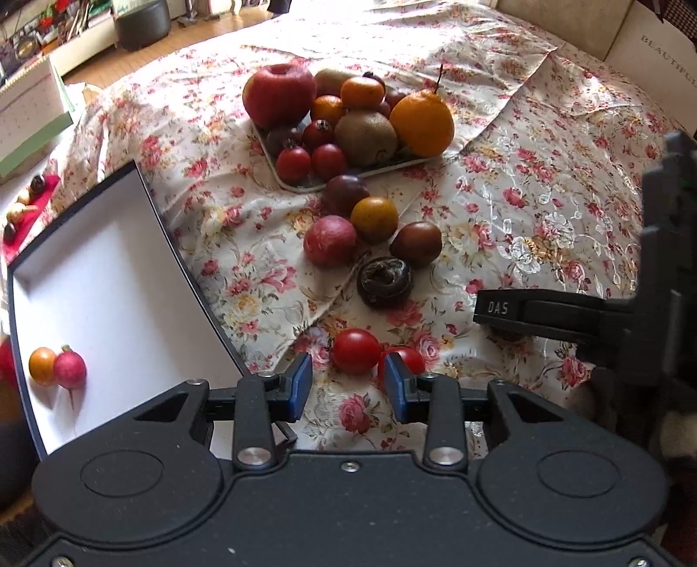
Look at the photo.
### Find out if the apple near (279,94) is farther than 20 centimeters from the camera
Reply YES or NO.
YES

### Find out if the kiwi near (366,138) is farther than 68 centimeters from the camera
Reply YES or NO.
NO

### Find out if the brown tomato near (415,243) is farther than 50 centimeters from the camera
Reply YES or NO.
NO

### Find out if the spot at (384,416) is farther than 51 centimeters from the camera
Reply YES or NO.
NO

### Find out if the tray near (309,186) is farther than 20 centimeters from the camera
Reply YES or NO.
YES

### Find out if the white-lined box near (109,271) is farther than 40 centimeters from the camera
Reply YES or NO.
NO

